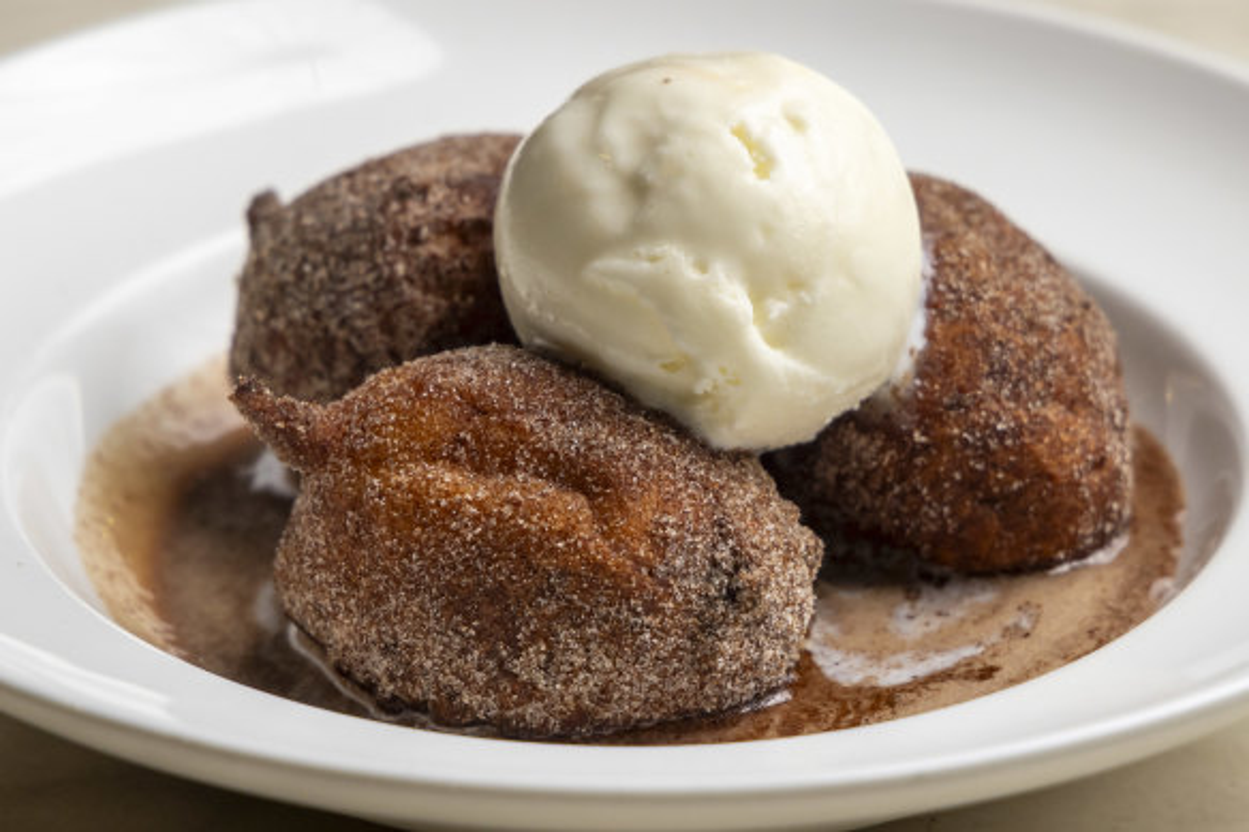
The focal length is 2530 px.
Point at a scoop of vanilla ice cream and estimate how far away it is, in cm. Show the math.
Location: (717, 242)
Edge pixels: (507, 170), (914, 315)
Size in pixels = √((914 - 507)² + (315 - 170)²) = 432 px
Physical size ≈ 5.1 cm
Distance from the camera = focal length × physical size / size in pixels = 2530 × 5.1 / 432 = 29.9 cm
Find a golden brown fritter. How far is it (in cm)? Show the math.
Location: (531, 548)
Edge pixels: (236, 403), (805, 621)
Size in pixels = √((805 - 236)² + (621 - 403)²) = 609 px
Physical size ≈ 6.9 cm
Distance from the camera = focal length × physical size / size in pixels = 2530 × 6.9 / 609 = 28.7 cm
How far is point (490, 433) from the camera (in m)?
0.29
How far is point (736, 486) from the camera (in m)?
0.30
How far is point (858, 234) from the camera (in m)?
0.30
